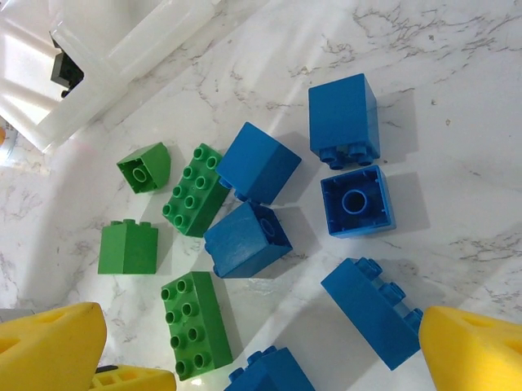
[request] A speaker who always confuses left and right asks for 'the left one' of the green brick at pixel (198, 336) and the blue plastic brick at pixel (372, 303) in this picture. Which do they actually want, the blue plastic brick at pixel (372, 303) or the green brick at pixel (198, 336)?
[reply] the blue plastic brick
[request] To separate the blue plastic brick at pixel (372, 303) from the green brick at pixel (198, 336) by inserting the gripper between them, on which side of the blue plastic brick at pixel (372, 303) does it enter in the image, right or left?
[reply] left
